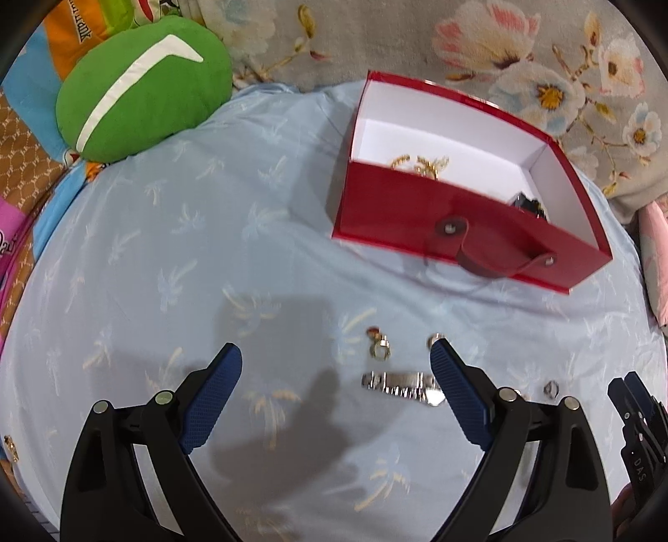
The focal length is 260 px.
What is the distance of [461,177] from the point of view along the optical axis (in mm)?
308

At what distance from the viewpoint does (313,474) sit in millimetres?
136

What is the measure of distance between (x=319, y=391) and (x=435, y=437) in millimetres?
98

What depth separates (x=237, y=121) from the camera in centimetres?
34.0

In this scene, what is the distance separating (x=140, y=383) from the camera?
0.150 metres

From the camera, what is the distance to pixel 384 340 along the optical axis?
0.195 m

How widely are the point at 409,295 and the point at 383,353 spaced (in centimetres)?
5.7

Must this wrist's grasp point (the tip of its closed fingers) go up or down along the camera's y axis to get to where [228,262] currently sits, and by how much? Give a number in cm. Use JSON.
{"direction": "up", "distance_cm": 4.3}

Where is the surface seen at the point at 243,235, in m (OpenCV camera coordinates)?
(-0.087, -0.034, 0.235)

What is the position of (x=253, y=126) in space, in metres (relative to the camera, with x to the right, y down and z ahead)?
(-0.122, -0.218, 0.331)

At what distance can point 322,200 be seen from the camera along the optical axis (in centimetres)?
27.1

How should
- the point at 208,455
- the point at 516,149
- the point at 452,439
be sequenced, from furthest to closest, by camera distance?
the point at 516,149 > the point at 452,439 > the point at 208,455

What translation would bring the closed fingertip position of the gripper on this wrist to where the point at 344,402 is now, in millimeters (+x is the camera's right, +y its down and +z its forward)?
(8, 60, 36)

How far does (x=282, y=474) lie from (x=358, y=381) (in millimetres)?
91

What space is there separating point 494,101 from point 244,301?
55.7 centimetres

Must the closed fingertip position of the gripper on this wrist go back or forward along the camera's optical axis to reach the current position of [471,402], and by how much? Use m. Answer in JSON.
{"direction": "back", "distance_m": 0.061}

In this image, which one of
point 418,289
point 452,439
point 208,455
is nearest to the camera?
point 208,455

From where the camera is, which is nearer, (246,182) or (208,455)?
(208,455)

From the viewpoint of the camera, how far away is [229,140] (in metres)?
0.320

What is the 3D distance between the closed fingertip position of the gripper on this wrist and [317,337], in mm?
65

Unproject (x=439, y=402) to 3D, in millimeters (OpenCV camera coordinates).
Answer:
(82, 103, 168)

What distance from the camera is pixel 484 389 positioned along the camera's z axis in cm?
7.0

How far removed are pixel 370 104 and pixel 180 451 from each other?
42.6 centimetres

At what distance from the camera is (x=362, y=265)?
0.229m

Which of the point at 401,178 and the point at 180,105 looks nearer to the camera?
the point at 401,178

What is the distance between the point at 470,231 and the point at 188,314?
9.88 inches
